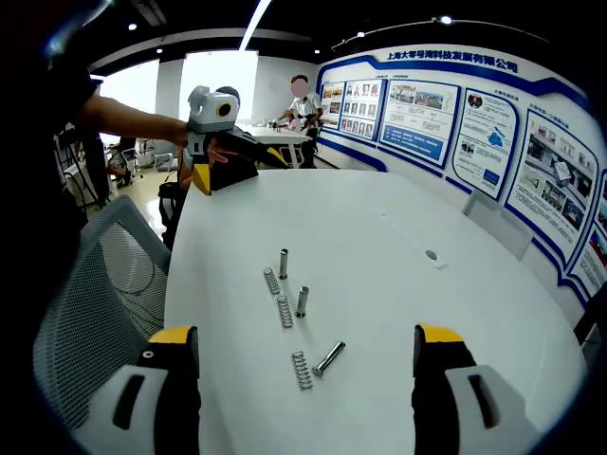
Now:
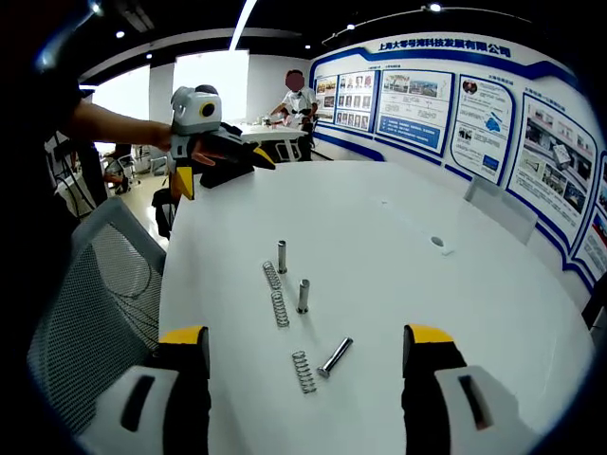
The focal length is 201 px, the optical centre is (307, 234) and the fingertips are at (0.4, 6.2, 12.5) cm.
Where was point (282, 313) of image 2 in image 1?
[287, 316]
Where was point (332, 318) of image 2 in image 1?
[329, 322]
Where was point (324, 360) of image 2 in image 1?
[318, 361]
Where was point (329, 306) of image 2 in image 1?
[326, 311]
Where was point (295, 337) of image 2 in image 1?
[295, 339]
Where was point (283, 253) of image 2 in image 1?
[284, 261]
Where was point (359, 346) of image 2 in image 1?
[352, 350]
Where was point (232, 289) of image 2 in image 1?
[236, 292]
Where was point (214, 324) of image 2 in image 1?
[218, 324]
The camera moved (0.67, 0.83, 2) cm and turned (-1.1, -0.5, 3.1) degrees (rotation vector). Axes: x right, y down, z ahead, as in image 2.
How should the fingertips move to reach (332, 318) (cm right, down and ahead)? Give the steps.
Match in image 1: (329, 322)
Lens distortion: small
Corrected for the turn = (329, 322) rotated by (1.1, 0.5, -3.1) degrees = (335, 316)
Shift in x = 335 - 332 = 3 px, too small to triangulate
Depth: about 25.5 cm
Right of the camera: about 3.5 cm
Down from the camera: about 11.5 cm
Offset = (right, down, depth) - fingertips = (3.5, 11.5, 25.5) - (0.4, 6.2, 12.5) = (3.1, 5.3, 13.0) cm
Between the fingers? no
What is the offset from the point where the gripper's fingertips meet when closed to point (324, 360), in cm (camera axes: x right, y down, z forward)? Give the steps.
Match in image 1: (318, 361)
Lens distortion: too large to triangulate
Depth: about 20.4 cm
Right of the camera: about 2.1 cm
Down from the camera: about 15.0 cm
Offset = (right, down, depth) - fingertips = (2.1, 15.0, 20.4) - (0.4, 6.2, 12.5) = (1.7, 8.8, 7.9) cm
Between the fingers? no
